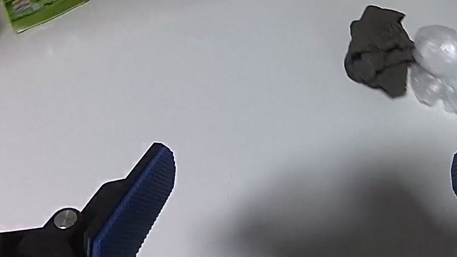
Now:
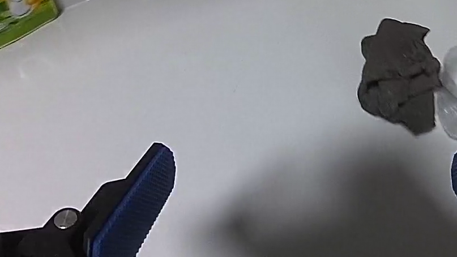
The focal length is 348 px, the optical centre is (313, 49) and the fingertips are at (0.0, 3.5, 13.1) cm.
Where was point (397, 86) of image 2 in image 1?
[375, 57]
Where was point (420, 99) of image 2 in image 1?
[394, 69]
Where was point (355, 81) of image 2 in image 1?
[342, 55]
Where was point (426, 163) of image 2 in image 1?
[401, 127]
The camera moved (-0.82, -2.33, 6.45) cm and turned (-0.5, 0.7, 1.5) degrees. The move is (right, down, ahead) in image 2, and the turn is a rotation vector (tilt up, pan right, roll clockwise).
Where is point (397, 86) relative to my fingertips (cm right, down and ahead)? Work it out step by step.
Same point in image 1: (375, 57)
Lens distortion: small
With the camera's turn undone = (375, 57) rotated by (0.5, -0.7, -1.5) degrees = (371, 52)
Disparity in y = 52 - 86 = -34 px
Pixels from centre = 52 - 49 = 3 px
Depth = (focal length * move down - pixels from centre * move ahead) / disparity = (348 * (-2.33) - 3 * 6.45) / (-34) = (-810.84 - 19.35) / (-34) = -830.19 / (-34) = 24.4 cm
Right of the camera = (x - centre x) * depth / focal length = (397 - 313) * 24.4 / 348 = 5.9 cm
Down from the camera = (y - centre y) * depth / focal length = (86 - 49) * 24.4 / 348 = 2.6 cm
From the fingertips = (right, down, depth) - fingertips = (5.9, 2.6, 24.4) - (0.0, 3.5, 13.1) = (5.9, -0.9, 11.3) cm
Between the fingers? no
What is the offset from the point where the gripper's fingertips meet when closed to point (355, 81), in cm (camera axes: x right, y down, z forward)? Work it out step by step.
Same point in image 1: (342, 55)
Lens distortion: small
With the camera's turn undone = (342, 55) rotated by (0.5, -0.7, -1.5) degrees = (338, 51)
Disparity in y = 51 - 81 = -30 px
Pixels from centre = 51 - 49 = 2 px
Depth = (focal length * move down - pixels from centre * move ahead) / disparity = (348 * (-2.33) - 2 * 6.45) / (-30) = (-810.84 - 12.9) / (-30) = -823.74 / (-30) = 27.5 cm
Right of the camera = (x - centre x) * depth / focal length = (355 - 313) * 27.5 / 348 = 3.3 cm
Down from the camera = (y - centre y) * depth / focal length = (81 - 49) * 27.5 / 348 = 2.5 cm
From the fingertips = (right, down, depth) - fingertips = (3.3, 2.5, 27.5) - (0.0, 3.5, 13.1) = (3.3, -1.0, 14.4) cm
Between the fingers? no
